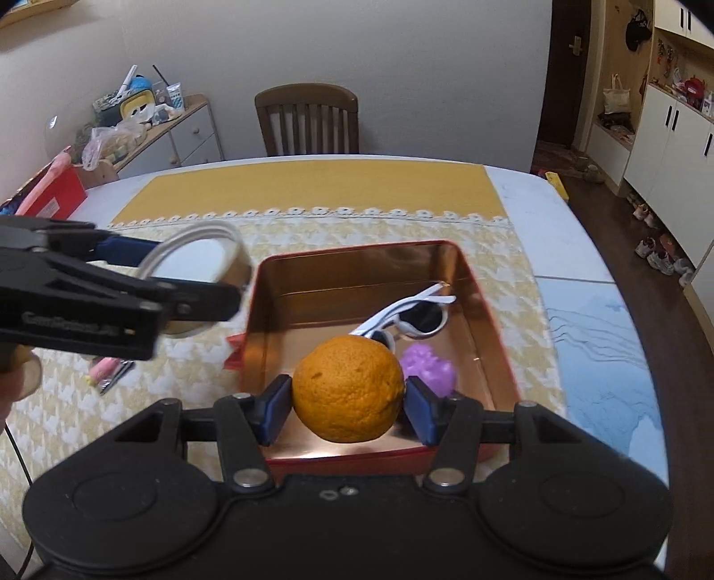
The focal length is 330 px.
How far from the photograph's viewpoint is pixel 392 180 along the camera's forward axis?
1.594 feet

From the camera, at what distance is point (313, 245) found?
39.6 centimetres

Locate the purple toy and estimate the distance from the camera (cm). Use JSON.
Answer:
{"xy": [431, 368], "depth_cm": 21.9}

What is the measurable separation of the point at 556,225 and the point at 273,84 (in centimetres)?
108.3

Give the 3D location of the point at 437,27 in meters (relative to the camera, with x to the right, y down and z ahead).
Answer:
(0.291, -0.918, 0.786)

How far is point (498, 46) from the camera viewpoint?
31.37 inches

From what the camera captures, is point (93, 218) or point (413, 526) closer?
point (413, 526)

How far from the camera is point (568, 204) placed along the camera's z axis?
1738mm

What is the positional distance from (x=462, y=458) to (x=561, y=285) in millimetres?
352

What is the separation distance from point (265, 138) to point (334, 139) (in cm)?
30.6

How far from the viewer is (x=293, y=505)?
4.9 cm

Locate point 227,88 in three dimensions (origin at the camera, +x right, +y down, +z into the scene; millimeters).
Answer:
(-468, -826, 1009)

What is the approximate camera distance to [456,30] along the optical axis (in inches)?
30.79

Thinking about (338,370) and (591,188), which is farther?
(591,188)

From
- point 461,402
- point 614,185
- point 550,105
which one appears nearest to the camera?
point 461,402

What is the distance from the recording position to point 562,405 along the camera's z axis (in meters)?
0.236

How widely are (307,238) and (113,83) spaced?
3.956 ft

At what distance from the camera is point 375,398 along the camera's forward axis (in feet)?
0.399

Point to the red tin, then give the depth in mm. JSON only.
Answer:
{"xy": [487, 312], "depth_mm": 238}
